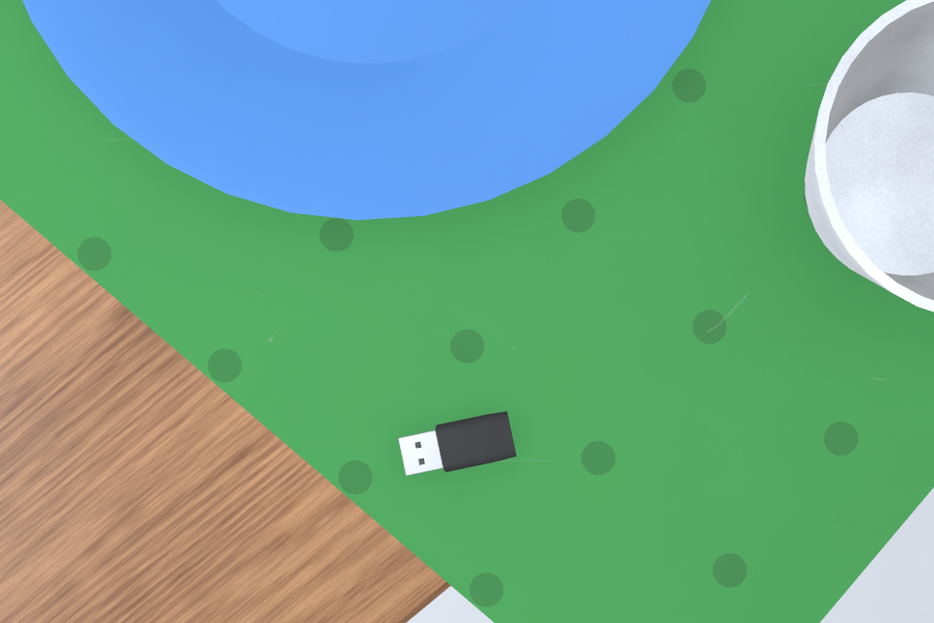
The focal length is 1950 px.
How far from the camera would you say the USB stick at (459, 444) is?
24 inches

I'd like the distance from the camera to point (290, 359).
24 inches

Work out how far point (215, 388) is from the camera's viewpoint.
24 inches

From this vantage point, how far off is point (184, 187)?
24 inches

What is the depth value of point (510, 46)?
24 inches

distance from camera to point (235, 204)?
24 inches

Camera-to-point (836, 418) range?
24 inches

